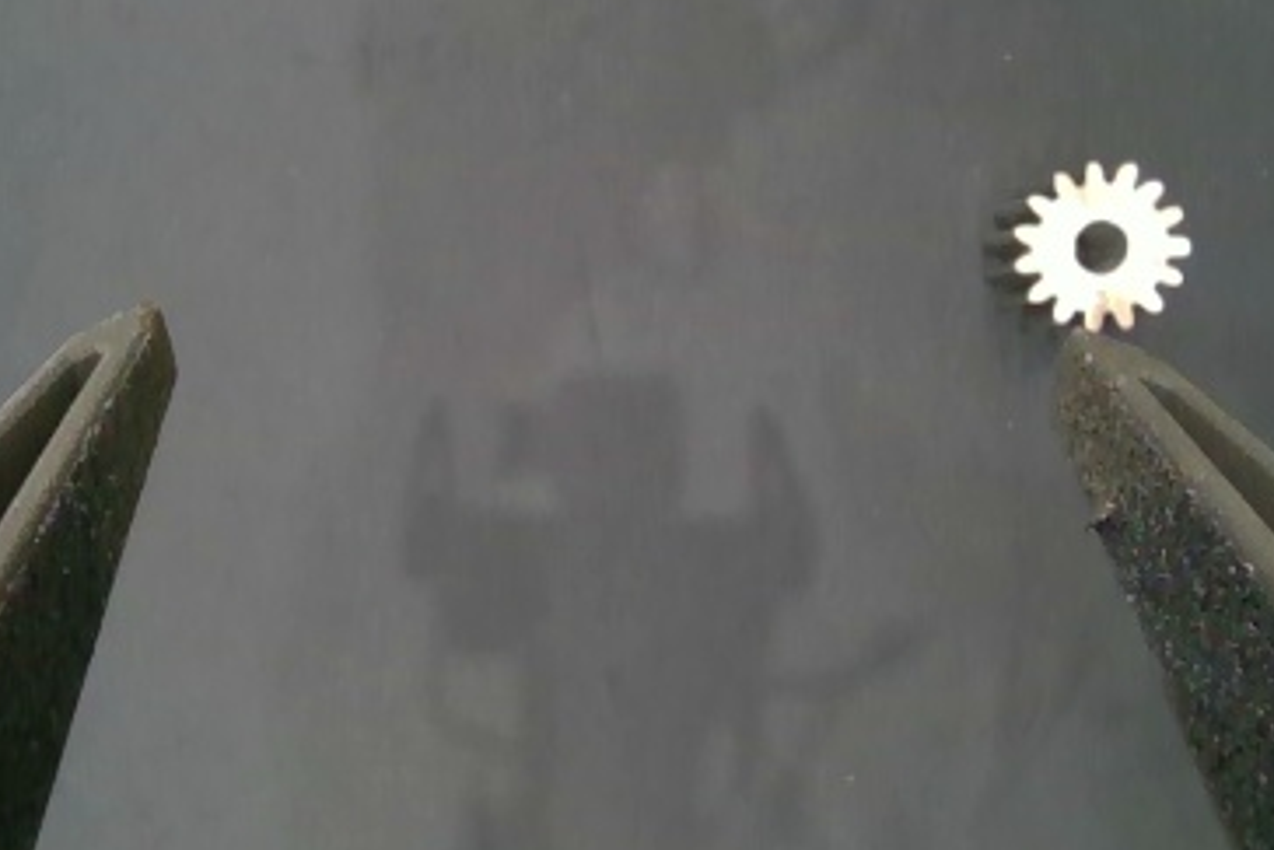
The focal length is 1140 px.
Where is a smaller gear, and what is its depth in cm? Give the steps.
Location: (1097, 236)
Endpoints: (1029, 302), (1161, 204)
Apparent size = √((1161 - 1029)² + (302 - 204)²) = 164 px
Physical size ≈ 4.8 cm
Depth = focal length · physical size / apparent size = 1140 · 4.8 / 164 = 33.4 cm
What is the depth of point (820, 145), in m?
0.371
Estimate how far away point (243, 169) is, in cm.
38.6
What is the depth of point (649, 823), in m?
0.387
